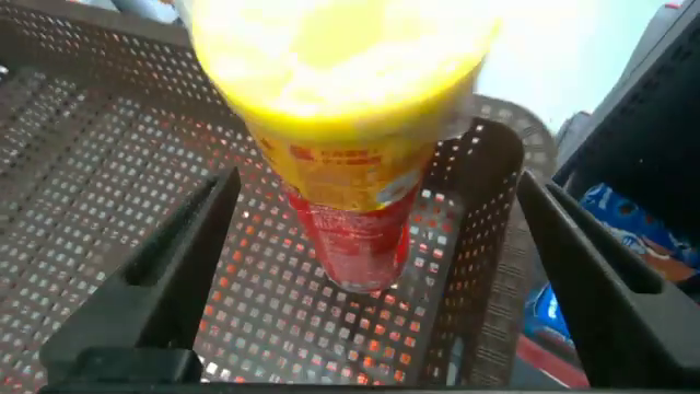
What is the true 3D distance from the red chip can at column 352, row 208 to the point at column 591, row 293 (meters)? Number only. 0.065
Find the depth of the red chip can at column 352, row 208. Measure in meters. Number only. 0.105
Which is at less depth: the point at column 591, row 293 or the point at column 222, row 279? point at column 591, row 293
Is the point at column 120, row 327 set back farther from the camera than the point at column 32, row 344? No
